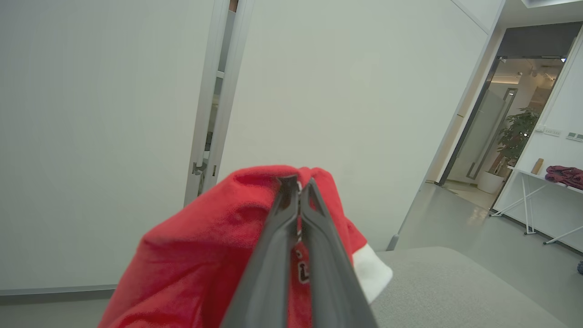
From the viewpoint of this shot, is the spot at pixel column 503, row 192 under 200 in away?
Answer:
Yep.
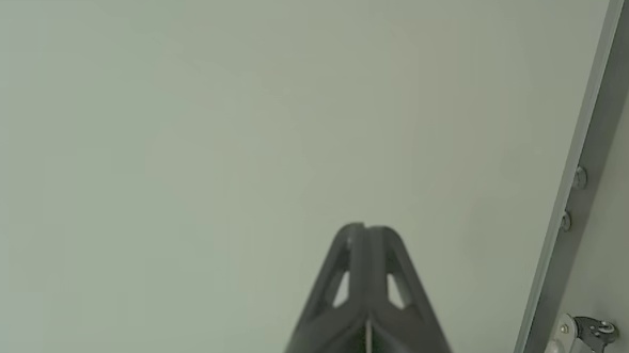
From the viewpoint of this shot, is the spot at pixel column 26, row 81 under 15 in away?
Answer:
Nope.
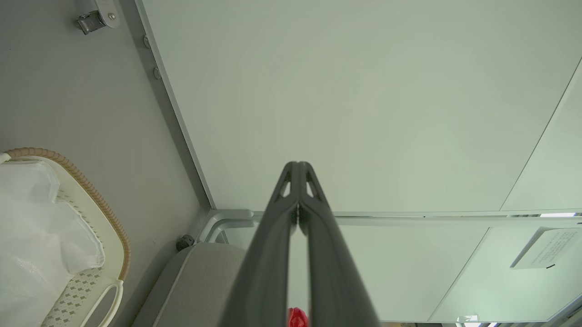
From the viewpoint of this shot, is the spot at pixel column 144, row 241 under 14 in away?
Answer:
Nope.
